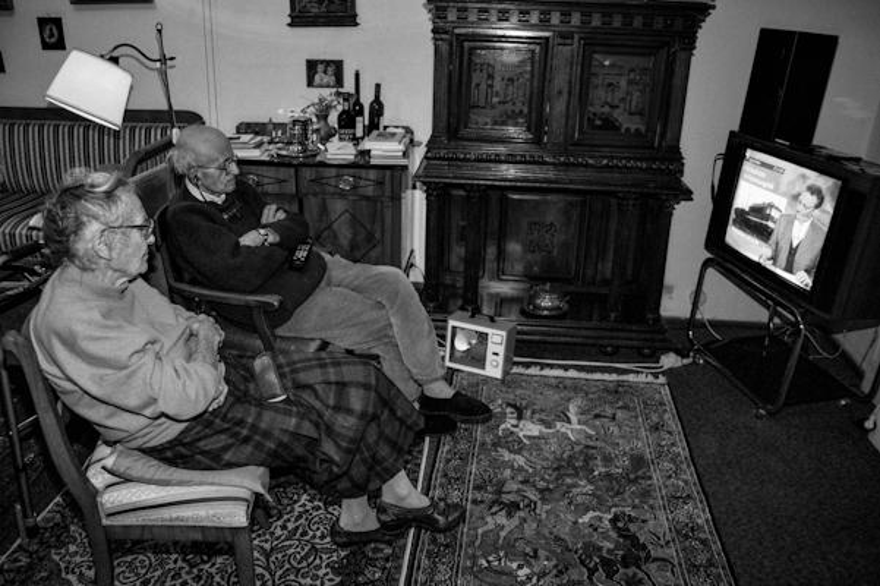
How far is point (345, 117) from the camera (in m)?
4.234
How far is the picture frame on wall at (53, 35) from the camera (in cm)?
449.2
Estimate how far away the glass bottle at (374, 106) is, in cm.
431.2
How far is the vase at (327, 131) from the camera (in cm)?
425.4
